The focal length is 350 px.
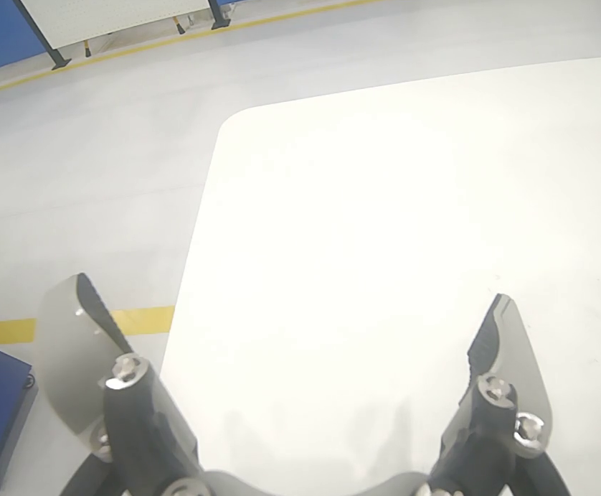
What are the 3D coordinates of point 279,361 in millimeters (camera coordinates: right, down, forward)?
(-18, 95, 285)

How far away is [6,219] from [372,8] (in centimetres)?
264.1

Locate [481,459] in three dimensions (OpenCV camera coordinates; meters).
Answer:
(0.038, 0.044, 0.065)

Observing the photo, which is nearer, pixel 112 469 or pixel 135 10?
pixel 112 469

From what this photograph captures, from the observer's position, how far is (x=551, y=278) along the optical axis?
0.281 meters

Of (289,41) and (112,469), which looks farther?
(289,41)

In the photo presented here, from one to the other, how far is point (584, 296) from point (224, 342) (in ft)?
1.019

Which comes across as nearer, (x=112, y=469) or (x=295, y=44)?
(x=112, y=469)

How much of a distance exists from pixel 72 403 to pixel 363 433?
0.204 metres

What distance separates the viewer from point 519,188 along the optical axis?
0.351 metres

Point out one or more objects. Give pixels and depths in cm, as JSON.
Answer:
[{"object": "bare desk", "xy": [446, 189], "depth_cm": 37.1}]

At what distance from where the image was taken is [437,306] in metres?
0.287

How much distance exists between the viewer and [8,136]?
8.072 feet

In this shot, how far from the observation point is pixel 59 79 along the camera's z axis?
9.724 feet

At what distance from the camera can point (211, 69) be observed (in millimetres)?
2392

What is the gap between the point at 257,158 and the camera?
0.475 meters

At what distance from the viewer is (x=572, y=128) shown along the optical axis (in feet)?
1.290

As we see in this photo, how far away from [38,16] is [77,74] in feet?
1.695
